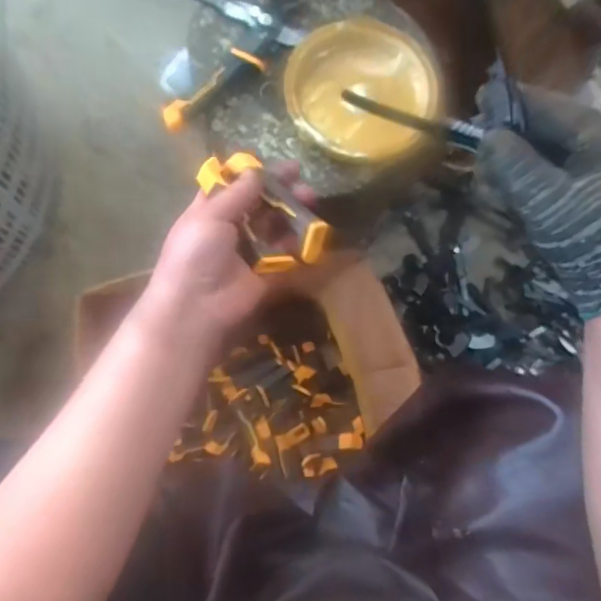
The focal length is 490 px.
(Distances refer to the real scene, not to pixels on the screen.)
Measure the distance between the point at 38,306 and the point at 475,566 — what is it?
673 millimetres

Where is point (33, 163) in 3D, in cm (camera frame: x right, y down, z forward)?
(-34.8, -17.9, 64.3)

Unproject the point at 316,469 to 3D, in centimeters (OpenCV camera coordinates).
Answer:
(2.0, 20.7, 60.4)

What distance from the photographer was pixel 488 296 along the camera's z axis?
0.756 metres

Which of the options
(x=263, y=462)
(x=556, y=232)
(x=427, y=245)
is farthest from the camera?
(x=427, y=245)

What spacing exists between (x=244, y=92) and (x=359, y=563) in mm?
420

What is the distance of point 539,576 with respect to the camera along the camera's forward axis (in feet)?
1.116

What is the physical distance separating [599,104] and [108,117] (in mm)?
751

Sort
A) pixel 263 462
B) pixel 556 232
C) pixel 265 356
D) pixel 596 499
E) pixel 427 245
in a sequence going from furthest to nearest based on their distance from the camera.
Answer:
pixel 427 245
pixel 265 356
pixel 263 462
pixel 596 499
pixel 556 232

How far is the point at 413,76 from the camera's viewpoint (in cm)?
45.0

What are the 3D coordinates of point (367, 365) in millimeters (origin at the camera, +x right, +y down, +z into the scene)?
(79, 78, 587)

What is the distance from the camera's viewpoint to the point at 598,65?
70.2cm

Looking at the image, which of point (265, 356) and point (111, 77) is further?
point (111, 77)

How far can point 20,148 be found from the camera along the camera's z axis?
596 mm

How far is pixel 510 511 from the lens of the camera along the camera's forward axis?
0.361 metres

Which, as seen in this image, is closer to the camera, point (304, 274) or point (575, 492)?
point (575, 492)

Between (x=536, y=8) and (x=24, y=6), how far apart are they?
80.7 centimetres

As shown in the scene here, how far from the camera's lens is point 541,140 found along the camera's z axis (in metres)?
0.296

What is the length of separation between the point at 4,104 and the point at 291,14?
1.103 feet

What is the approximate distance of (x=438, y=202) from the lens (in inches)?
30.19

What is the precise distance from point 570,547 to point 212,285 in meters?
0.296

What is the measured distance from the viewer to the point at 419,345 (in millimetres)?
683

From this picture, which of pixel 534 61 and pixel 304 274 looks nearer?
pixel 304 274
